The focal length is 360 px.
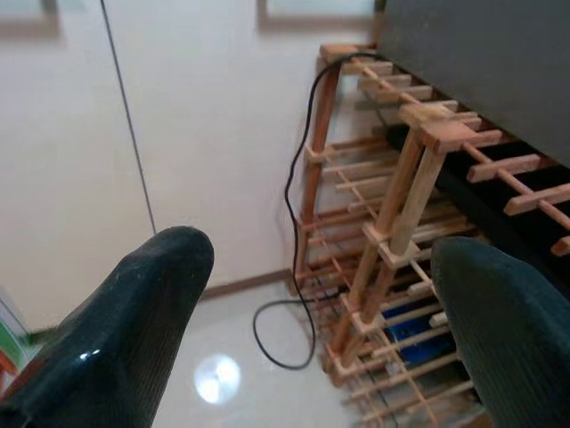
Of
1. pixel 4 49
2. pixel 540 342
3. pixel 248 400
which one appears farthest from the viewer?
pixel 248 400

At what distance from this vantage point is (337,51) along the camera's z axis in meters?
0.53

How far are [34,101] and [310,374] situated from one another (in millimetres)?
707

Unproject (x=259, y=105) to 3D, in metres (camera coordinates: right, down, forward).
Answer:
(-0.046, -0.174, 0.570)

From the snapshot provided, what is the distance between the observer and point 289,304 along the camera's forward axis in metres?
0.91

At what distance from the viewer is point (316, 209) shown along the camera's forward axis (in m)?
0.78

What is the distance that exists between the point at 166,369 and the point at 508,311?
0.232ft

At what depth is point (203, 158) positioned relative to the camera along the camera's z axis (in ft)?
1.96

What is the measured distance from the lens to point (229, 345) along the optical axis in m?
0.83

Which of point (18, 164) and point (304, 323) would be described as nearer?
point (18, 164)

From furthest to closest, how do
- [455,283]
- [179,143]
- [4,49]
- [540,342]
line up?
1. [179,143]
2. [4,49]
3. [455,283]
4. [540,342]

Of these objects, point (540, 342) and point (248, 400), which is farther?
point (248, 400)

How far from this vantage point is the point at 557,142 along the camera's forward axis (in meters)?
0.34

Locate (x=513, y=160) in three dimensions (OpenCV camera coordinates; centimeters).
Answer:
(21.9, -5.4, 35.1)

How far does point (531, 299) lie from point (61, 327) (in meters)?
0.08

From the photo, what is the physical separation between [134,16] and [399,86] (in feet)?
1.13

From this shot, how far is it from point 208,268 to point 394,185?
399mm

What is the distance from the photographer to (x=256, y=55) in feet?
1.69

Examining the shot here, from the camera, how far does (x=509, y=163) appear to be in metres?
0.35

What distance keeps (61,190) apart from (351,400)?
2.238ft

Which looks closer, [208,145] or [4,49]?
[4,49]

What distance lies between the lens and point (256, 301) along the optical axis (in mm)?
908

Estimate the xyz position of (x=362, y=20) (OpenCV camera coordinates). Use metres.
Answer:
(0.109, -0.290, 0.533)
